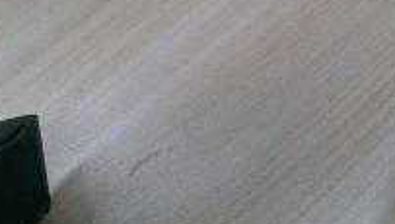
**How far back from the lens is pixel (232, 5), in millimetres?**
123

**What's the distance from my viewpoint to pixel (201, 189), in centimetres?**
10

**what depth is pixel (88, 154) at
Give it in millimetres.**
105

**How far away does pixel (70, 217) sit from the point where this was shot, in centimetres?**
10

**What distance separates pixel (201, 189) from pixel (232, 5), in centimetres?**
6

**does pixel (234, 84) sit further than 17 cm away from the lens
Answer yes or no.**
no

